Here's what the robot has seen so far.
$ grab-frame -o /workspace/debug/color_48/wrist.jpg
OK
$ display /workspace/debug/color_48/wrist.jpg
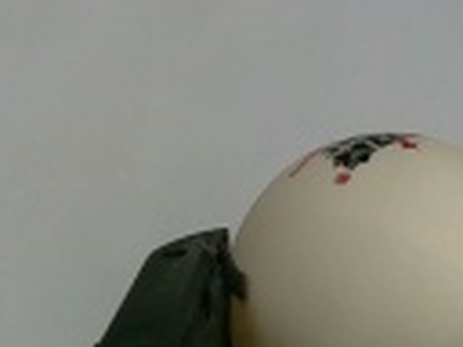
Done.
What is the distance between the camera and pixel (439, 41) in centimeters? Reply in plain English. About 37.3 centimeters from the camera.
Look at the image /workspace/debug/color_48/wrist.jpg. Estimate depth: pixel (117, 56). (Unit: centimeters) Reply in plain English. About 38.4 centimeters.
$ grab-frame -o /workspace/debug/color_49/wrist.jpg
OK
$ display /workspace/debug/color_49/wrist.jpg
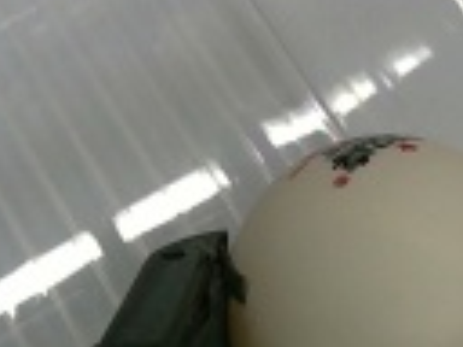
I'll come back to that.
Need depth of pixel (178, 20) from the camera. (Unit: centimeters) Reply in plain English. It's roughly 18.8 centimeters from the lens.
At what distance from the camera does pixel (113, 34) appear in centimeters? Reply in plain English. 18.8 centimeters.
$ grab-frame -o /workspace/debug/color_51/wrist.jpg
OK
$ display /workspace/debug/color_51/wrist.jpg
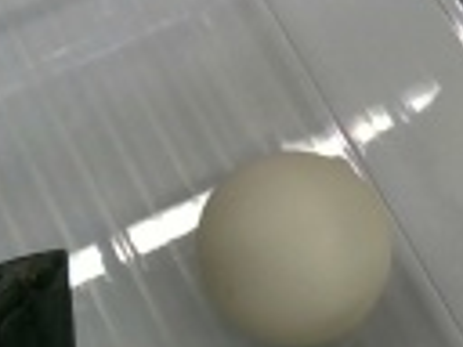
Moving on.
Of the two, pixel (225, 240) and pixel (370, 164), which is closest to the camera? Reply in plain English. Pixel (225, 240) is closest.
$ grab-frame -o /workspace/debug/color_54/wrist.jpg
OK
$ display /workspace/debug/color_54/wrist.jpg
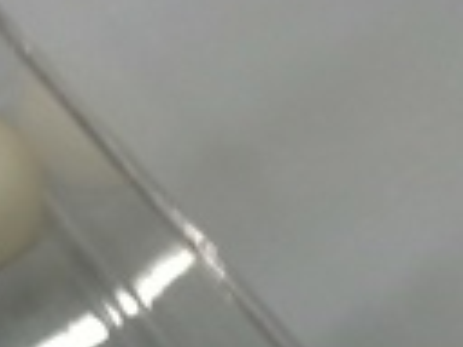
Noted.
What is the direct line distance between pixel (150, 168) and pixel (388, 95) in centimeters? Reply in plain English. Somewhere around 7.5 centimeters.
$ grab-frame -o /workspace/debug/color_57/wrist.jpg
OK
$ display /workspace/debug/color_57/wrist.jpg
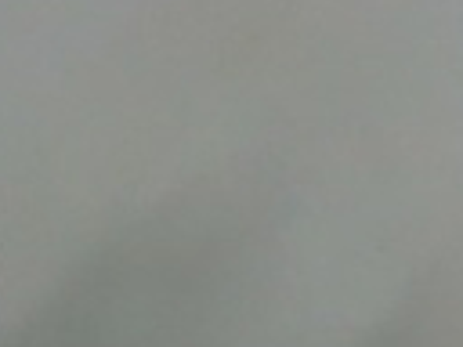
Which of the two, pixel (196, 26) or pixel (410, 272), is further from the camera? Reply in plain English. Pixel (196, 26), it's more distant.
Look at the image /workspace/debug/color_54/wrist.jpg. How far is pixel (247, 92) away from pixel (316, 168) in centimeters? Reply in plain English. My estimate is 3.2 centimeters.
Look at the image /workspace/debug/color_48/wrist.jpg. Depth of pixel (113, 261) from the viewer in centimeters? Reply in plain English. The depth is 32.6 centimeters.
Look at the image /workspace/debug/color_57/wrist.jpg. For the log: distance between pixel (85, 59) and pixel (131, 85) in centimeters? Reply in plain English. I'd say 2.0 centimeters.
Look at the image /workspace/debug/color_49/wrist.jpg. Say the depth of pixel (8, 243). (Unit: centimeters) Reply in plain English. Somewhere near 17.3 centimeters.
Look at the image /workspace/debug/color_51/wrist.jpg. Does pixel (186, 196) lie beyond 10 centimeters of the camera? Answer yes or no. yes
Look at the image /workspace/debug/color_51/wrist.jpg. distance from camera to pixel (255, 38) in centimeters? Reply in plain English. The camera is 20.8 centimeters from pixel (255, 38).
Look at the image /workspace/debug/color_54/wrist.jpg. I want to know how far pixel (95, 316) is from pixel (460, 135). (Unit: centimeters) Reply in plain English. Approximately 11.9 centimeters.
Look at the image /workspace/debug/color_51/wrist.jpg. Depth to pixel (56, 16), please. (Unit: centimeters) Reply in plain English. Close to 21.3 centimeters.
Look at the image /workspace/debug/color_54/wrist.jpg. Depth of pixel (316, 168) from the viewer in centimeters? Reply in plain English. Estimated at 22.8 centimeters.
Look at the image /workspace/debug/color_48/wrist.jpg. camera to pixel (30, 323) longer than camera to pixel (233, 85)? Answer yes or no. no
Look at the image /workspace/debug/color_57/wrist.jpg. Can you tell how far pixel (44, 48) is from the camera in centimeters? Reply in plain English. Approximately 29.4 centimeters.
